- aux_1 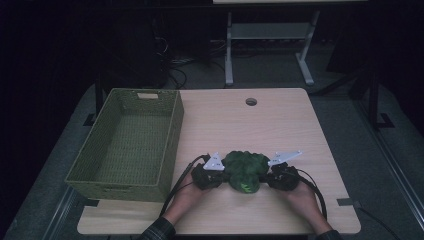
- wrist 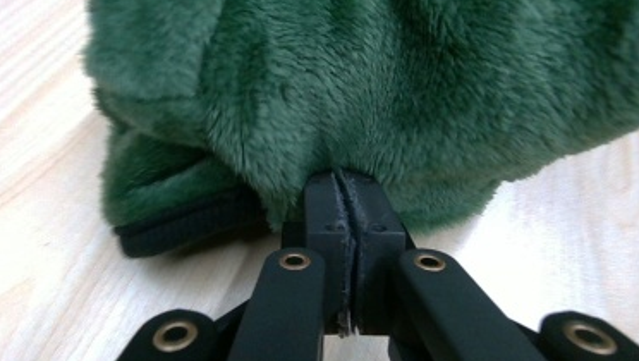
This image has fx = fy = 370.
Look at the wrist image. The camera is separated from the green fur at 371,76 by 4 in.
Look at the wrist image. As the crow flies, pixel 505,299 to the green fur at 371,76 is 3 in.
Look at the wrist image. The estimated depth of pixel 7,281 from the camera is 4 in.
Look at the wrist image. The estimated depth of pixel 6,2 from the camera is 7 in.
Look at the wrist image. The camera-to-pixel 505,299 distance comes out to 5 in.
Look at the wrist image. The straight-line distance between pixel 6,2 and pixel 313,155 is 7 in.
